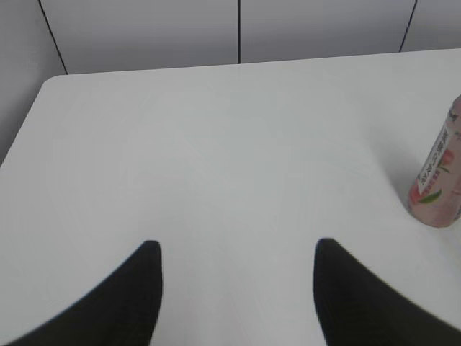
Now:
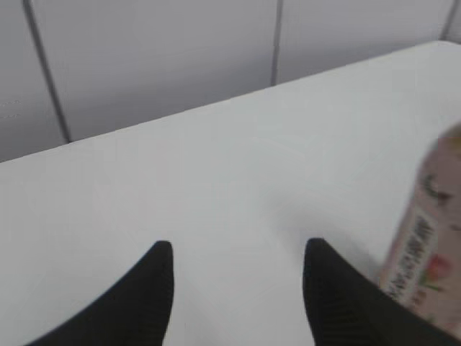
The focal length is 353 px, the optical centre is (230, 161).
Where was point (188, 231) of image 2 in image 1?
[314, 133]
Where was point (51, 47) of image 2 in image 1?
out of view
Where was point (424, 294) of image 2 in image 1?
[439, 172]
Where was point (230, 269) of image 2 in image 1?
[335, 157]
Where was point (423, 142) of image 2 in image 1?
out of view
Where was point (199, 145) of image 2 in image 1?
[333, 86]
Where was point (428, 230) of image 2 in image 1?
[446, 135]
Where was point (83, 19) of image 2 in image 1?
out of view
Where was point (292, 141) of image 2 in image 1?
[404, 98]
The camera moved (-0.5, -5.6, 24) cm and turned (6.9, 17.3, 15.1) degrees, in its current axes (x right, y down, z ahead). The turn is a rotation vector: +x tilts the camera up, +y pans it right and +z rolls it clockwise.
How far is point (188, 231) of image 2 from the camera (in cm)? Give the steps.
In image 1: (314, 133)
Lens distortion: small
Corrected for the turn = (314, 133) rotated by (-6.9, -17.3, -15.1) degrees = (202, 169)
Shift in y = 169 - 231 = -62 px
Pixels from centre = 169 - 161 = 8 px
Depth = (focal length * move down - pixels from centre * move ahead) / shift = (353 * (-5.6) - 8 * 24) / (-62) = (-1976.8 - 192) / (-62) = -2168.8 / (-62) = 35.0 cm
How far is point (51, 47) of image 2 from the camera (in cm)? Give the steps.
In image 1: out of view, so can't triangulate
Estimated depth ~ 52.2 cm
